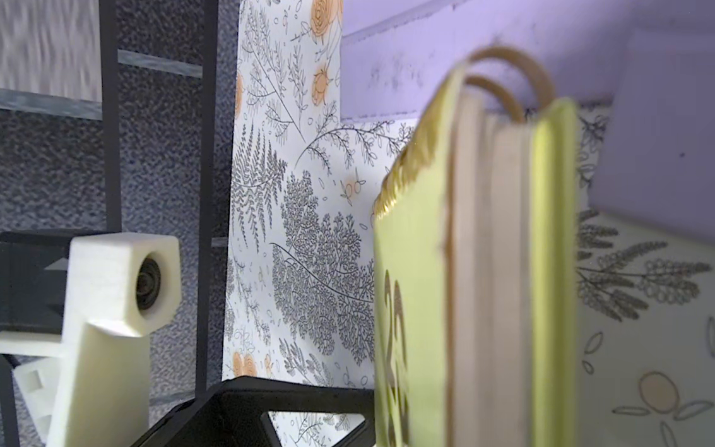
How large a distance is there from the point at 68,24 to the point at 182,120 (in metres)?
0.109

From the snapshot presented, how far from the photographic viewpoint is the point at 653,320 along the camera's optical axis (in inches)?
3.86

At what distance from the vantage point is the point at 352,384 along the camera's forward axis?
228mm

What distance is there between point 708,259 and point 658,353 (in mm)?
25

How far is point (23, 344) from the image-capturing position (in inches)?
5.71

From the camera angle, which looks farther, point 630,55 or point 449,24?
point 449,24

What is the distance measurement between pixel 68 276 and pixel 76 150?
0.338 m

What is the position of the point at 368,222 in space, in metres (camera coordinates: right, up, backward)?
(0.007, 0.000, -0.213)

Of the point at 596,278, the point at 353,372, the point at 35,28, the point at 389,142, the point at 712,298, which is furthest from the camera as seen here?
the point at 35,28

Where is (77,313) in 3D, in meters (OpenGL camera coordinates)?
(-0.086, -0.027, -0.140)

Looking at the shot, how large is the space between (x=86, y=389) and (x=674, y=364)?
171 millimetres

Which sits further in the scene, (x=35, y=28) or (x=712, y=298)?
(x=35, y=28)

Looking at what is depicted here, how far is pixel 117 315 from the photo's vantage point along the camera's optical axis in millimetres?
142

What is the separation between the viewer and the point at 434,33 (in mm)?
164

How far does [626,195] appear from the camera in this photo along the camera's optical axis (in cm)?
10.4

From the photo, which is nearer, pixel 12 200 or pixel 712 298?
pixel 712 298

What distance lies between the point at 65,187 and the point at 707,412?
1.622 ft

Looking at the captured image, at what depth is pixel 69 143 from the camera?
423 millimetres

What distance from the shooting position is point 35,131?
410 millimetres

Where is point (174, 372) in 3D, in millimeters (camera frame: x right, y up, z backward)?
(-217, -170, -525)

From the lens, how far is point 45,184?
1.383 ft

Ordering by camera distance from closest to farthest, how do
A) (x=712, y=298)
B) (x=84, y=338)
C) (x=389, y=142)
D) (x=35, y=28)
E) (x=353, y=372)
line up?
(x=712, y=298) < (x=84, y=338) < (x=389, y=142) < (x=353, y=372) < (x=35, y=28)
